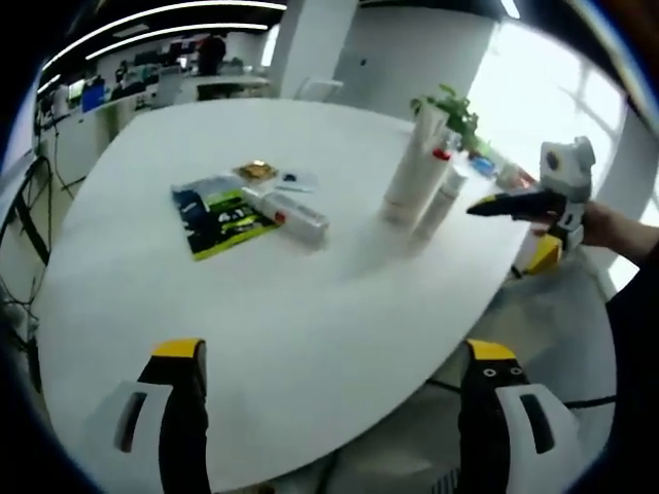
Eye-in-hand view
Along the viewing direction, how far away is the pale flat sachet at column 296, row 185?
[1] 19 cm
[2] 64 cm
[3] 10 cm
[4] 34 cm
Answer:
4
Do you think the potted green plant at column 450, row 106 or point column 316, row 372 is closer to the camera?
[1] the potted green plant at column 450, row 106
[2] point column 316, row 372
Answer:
2
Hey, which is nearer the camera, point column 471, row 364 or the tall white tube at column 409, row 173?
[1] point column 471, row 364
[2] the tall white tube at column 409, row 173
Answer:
1
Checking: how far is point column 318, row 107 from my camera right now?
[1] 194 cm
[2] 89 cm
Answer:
2
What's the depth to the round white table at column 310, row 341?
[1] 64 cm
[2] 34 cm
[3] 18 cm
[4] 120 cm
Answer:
3
